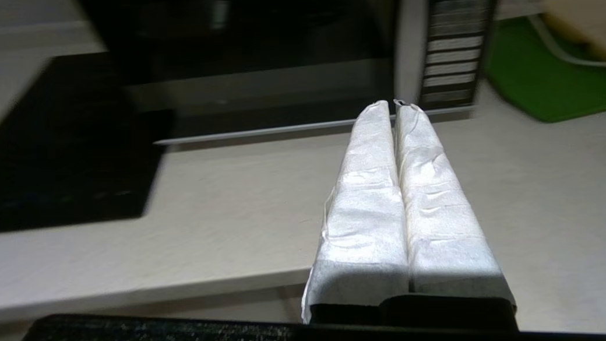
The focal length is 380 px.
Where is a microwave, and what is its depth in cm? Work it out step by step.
Pixel: (274, 24)
Opposite edges: (97, 34), (490, 34)
Apparent span = 490 - 97 = 393 px
Physical span ≈ 46.8 cm
Distance from the camera = focal length × physical span / apparent span = 380 × 46.8 / 393 = 45.3 cm
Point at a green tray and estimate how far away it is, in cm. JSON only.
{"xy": [559, 90], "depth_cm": 64.5}
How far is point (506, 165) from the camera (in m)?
0.521
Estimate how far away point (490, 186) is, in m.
0.499
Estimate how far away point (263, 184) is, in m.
0.518
